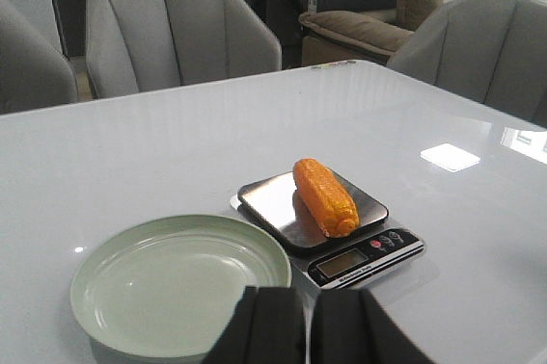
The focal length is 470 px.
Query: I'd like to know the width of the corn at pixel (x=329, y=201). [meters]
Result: It measures about 0.044 meters.
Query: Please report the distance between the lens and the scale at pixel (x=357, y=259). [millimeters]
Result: Its depth is about 490 millimeters.
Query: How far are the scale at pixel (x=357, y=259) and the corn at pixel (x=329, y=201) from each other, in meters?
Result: Estimated: 0.067 meters.
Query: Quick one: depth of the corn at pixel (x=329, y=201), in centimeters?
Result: 48.4 centimeters or so.
